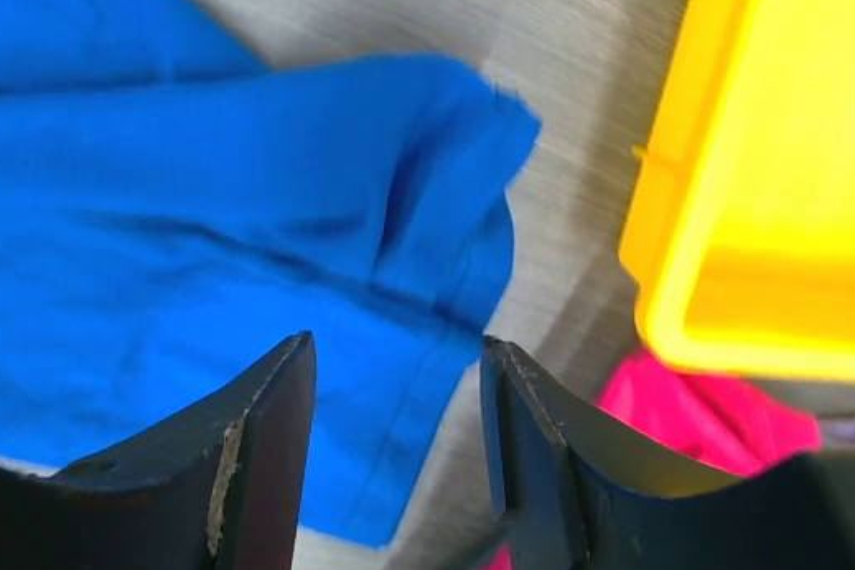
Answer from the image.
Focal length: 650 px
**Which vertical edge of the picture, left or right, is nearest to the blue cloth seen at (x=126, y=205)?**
Left

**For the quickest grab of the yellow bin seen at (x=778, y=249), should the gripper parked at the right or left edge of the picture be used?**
Right

